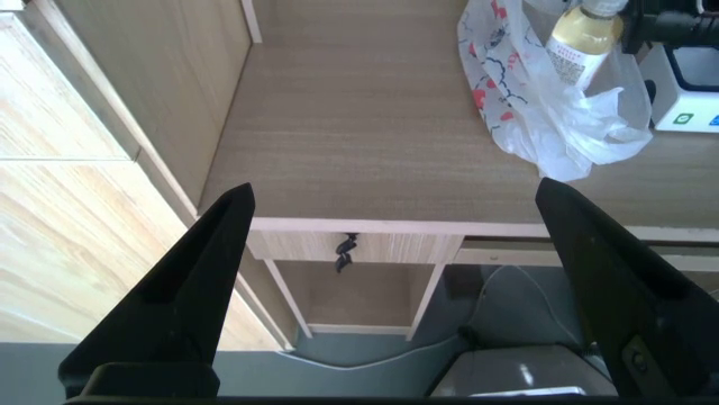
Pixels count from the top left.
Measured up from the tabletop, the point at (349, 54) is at 0 cm.
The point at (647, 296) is 28 cm above the tabletop.
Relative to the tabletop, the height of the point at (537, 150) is 4 cm.
